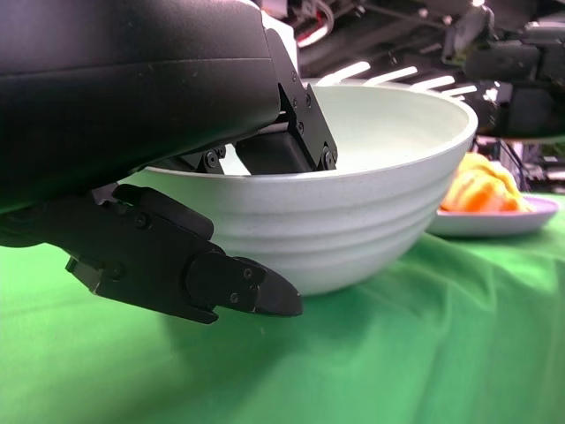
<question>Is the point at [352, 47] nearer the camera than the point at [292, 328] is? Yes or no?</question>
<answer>No</answer>
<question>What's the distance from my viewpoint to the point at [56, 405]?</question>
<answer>Around 4.6 in</answer>
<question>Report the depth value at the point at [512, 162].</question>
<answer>Around 96.2 in</answer>
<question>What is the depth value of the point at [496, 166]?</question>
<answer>Around 14.4 in</answer>
